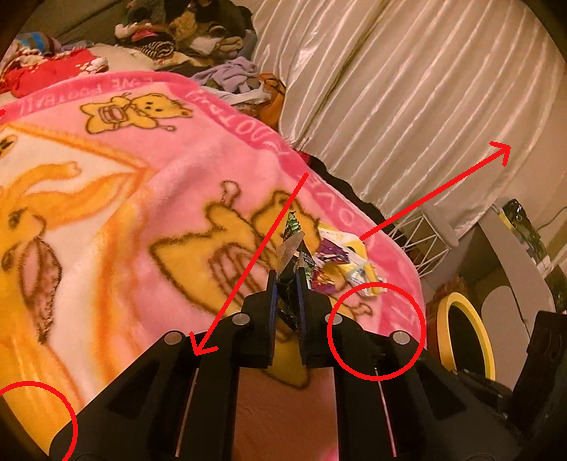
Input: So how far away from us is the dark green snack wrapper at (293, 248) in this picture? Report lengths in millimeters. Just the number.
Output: 128
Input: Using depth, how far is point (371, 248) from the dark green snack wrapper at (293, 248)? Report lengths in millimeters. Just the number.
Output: 223
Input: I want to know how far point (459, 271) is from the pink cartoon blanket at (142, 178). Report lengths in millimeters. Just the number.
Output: 1781
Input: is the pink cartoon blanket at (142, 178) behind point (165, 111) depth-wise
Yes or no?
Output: no
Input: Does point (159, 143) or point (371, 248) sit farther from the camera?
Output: point (371, 248)
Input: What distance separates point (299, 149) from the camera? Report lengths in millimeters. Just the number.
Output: 1427
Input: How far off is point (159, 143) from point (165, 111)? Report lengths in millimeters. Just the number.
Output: 130
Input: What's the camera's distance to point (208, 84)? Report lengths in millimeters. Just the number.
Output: 1052
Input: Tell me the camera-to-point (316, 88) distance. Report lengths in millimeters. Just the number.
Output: 1140
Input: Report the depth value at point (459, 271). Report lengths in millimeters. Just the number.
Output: 1179
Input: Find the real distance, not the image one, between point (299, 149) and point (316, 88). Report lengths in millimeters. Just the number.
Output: 447
